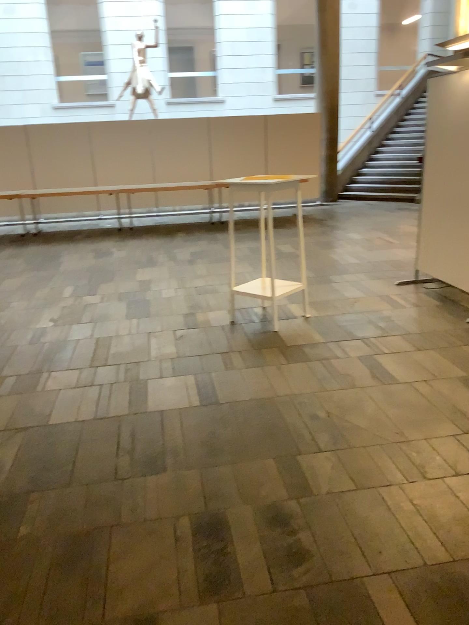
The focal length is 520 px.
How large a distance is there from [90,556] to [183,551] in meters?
0.35

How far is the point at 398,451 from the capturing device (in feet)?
8.30

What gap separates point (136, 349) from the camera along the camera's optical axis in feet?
13.0

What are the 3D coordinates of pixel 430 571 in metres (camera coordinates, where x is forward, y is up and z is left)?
(1.85, -0.92, -0.69)

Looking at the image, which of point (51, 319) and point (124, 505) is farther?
point (51, 319)

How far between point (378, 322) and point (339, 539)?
2.50 metres

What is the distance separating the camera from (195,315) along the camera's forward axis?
466 centimetres

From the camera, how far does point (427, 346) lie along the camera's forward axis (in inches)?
147

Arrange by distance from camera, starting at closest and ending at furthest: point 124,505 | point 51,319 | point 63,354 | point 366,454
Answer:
1. point 124,505
2. point 366,454
3. point 63,354
4. point 51,319

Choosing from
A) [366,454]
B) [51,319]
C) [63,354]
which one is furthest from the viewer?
[51,319]

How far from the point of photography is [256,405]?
3.03 metres

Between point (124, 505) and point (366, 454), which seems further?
point (366, 454)

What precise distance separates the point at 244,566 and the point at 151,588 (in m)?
0.34

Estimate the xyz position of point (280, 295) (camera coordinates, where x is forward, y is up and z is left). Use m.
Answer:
(4.97, 0.15, -0.43)

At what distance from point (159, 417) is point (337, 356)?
1.37 m

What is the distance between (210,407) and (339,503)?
3.44 ft

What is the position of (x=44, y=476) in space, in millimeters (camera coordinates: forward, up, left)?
(2473, -786, 909)

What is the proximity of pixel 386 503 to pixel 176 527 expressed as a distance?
2.89 ft

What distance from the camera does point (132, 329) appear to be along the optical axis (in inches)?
173

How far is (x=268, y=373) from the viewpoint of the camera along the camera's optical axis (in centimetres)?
344

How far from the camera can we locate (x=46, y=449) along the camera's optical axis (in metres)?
2.69

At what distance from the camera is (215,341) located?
159 inches
